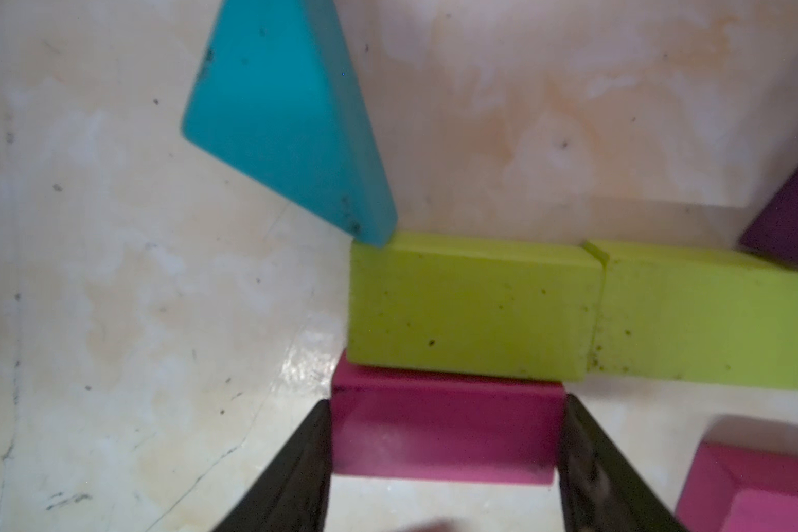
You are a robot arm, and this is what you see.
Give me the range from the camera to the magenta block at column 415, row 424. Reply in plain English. The magenta block at column 415, row 424 lies at roughly 8.9cm from the camera.
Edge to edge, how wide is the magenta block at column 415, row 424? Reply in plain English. From the image, the width of the magenta block at column 415, row 424 is estimated at 2.8cm.
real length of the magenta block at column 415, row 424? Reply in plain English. A ruler laid along the magenta block at column 415, row 424 would read about 5.9cm.
